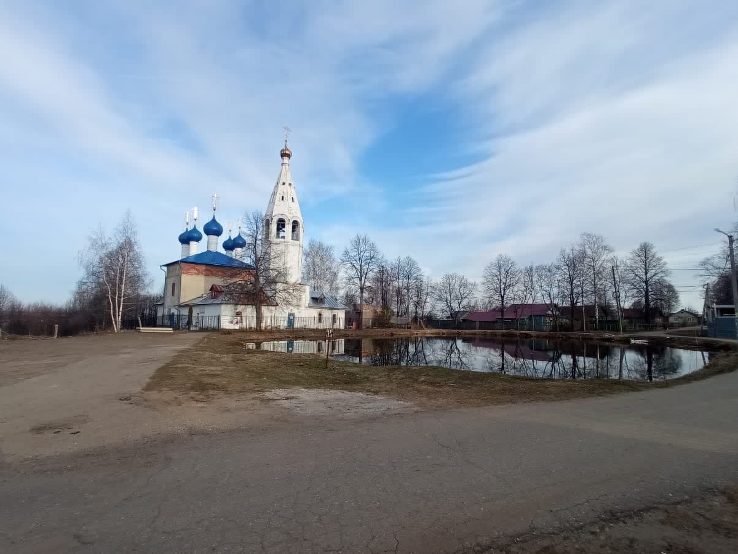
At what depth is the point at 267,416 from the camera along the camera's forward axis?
724 cm

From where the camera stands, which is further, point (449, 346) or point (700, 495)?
point (449, 346)

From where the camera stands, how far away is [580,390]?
10125 mm

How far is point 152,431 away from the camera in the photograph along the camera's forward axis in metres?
6.22

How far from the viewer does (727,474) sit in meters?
4.59

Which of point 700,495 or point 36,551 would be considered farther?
point 700,495

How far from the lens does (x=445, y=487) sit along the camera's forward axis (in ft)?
13.6

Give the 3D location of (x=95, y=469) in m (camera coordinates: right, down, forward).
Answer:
(-3.19, 2.25, 4.65)

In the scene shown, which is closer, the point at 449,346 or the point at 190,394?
the point at 190,394

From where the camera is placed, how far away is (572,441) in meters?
5.73

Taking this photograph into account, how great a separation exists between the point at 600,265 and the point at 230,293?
47.6 meters

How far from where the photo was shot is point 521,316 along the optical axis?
6717 centimetres

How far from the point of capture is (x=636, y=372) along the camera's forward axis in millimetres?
18551

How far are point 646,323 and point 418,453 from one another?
65775 mm

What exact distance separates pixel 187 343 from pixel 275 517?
21564 millimetres

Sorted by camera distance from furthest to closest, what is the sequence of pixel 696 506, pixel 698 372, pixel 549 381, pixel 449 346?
pixel 449 346 > pixel 698 372 > pixel 549 381 > pixel 696 506

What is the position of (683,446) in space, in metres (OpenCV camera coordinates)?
(4.41, 2.38, 5.62)

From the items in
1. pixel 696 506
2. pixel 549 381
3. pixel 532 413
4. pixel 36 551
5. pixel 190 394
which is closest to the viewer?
pixel 36 551

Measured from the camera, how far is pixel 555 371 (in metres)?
19.8

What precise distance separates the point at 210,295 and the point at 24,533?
1608 inches

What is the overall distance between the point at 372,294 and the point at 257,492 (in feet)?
187

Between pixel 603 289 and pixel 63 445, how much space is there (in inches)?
2414

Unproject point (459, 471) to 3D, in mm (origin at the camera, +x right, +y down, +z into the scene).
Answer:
(1029, 2214, 4543)
